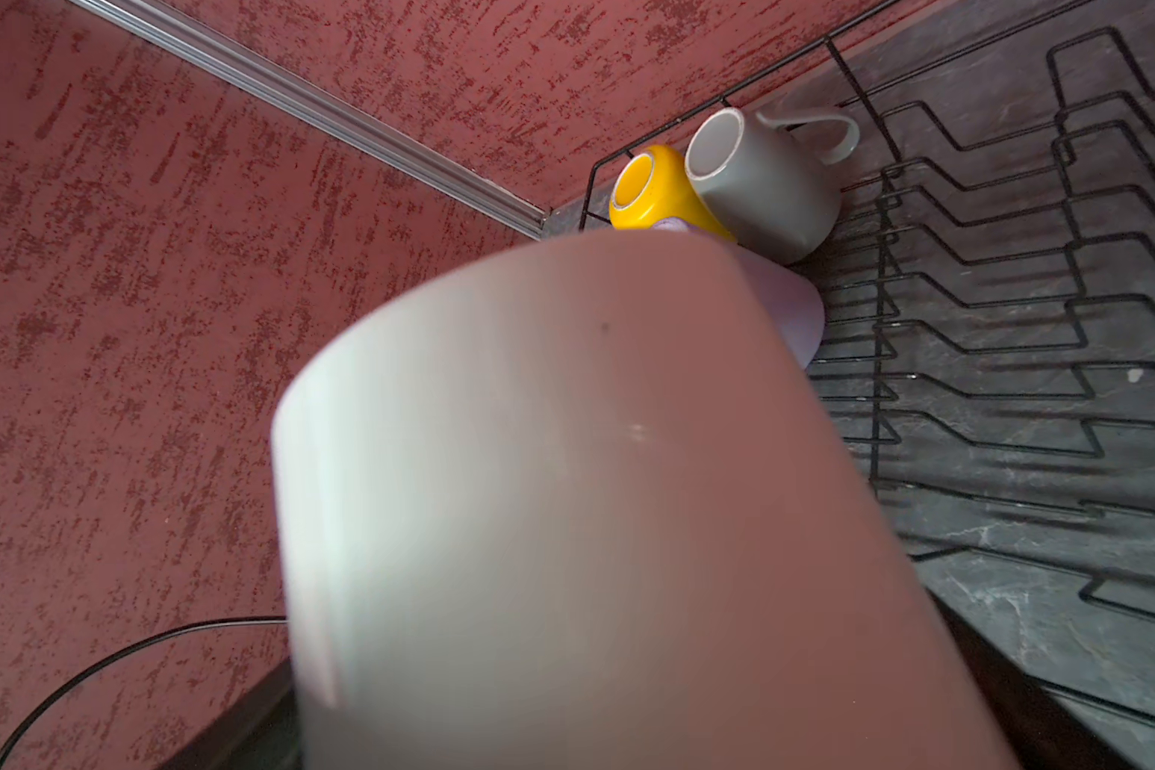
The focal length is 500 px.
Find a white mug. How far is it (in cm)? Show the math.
Pixel: (757, 177)
Edges: (686, 153), (840, 196)
Apparent size = sqrt((840 - 686)^2 + (196 - 153)^2) = 160 px
True size: about 11.7 cm
Depth = focal length * true size / apparent size = 500 * 11.7 / 160 = 36.6 cm
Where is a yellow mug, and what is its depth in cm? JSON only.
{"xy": [652, 192], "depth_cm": 39.4}
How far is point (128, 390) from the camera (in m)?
0.522
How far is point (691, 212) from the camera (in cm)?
39.6
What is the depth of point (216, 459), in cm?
56.3
